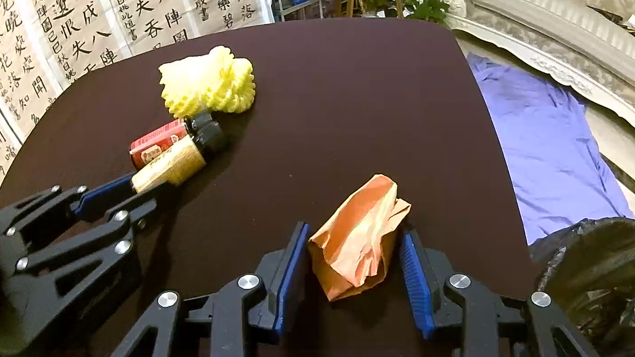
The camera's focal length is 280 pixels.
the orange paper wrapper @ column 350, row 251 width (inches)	1.2
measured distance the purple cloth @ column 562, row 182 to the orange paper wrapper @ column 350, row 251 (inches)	42.1
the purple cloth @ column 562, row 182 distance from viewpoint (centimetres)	83.4
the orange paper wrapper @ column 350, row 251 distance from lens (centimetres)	10.6
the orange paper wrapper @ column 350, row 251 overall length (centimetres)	5.1
